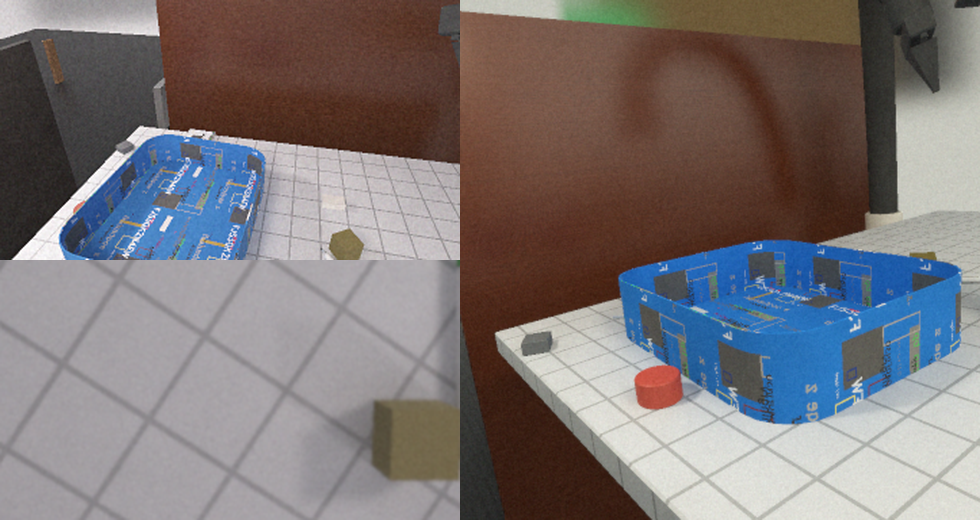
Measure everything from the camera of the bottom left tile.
depth reading for the surface at x=395, y=517: 39.9 cm
depth reading for the cube at x=416, y=441: 35.9 cm
depth reading for the surface at x=12, y=441: 37.8 cm
depth reading for the surface at x=260, y=399: 38.5 cm
depth reading for the surface at x=426, y=392: 39.2 cm
depth reading for the surface at x=404, y=439: 35.9 cm
